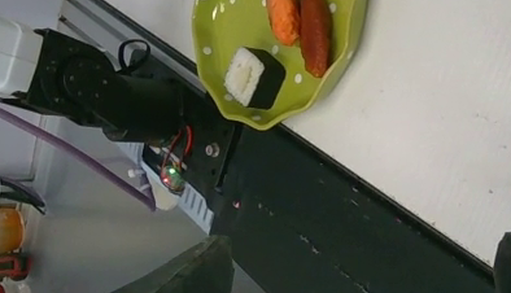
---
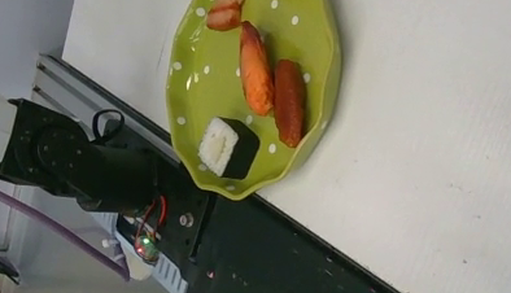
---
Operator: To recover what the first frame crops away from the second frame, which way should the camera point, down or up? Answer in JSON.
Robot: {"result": "up"}
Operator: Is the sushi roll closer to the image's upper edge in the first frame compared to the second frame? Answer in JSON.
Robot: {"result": "yes"}
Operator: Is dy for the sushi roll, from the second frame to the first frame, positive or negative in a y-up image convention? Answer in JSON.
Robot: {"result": "positive"}
